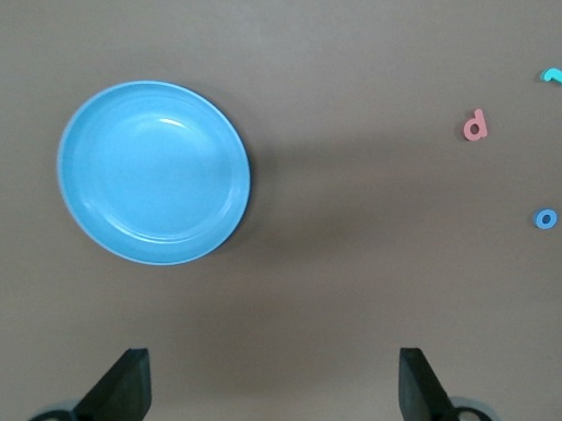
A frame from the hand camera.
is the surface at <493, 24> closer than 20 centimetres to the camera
No.
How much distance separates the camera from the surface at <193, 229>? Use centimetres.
Around 48.0 centimetres.
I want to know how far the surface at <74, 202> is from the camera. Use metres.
Around 0.458 metres.
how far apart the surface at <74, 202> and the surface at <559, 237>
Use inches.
Around 22.0 inches.
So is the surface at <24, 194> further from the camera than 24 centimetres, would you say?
Yes.
